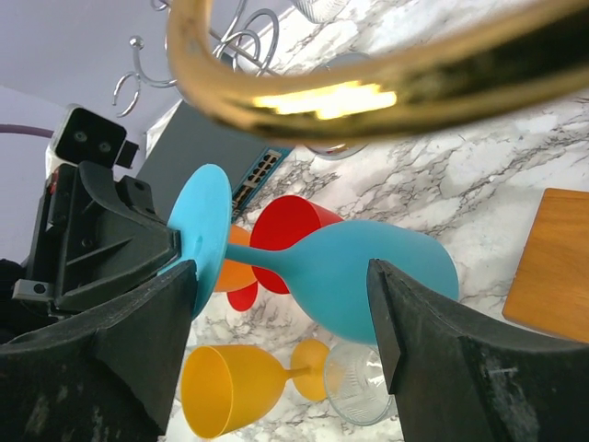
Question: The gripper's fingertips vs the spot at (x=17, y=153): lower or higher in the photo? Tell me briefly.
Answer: The gripper's fingertips are lower in the photo.

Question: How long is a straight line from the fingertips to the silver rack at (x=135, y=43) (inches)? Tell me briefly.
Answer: Around 13.0 inches, I'd say.

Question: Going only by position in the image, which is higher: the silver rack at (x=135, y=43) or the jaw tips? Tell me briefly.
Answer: The silver rack at (x=135, y=43) is higher in the image.

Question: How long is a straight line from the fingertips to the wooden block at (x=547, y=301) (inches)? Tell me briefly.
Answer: Around 10.2 inches, I'd say.

